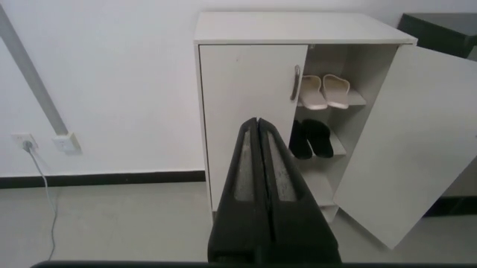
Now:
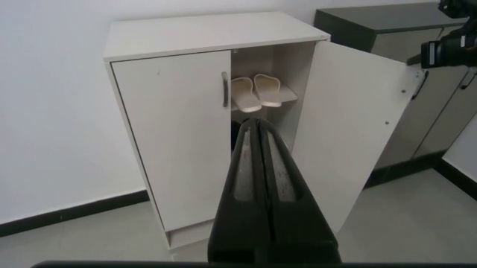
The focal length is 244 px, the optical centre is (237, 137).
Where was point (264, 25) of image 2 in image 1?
[344, 25]
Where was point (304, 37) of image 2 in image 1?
[387, 39]
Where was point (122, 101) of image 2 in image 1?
[202, 81]
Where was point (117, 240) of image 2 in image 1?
[169, 210]
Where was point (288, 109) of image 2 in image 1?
[354, 113]
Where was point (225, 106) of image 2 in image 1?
[292, 99]
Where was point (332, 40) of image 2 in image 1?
[418, 44]
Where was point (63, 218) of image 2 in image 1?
[128, 182]
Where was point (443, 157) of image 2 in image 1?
out of view
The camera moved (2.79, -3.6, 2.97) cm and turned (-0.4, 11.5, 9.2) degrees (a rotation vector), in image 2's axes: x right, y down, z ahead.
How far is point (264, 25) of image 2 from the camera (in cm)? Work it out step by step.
Same point in image 1: (344, 25)
Lens distortion: small
Without the rotation = (344, 25) rotated by (0.4, -11.5, -9.2) degrees = (272, 18)
Parallax in x = 272 - 264 = 8 px, too small to triangulate
Estimated depth: about 66.9 cm
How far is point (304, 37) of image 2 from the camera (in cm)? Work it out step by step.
Same point in image 1: (387, 39)
Lens distortion: small
Without the rotation = (387, 39) rotated by (0.4, -11.5, -9.2) degrees = (311, 29)
Parallax in y = 29 - 37 = -8 px, too small to triangulate
Estimated depth: about 59.4 cm
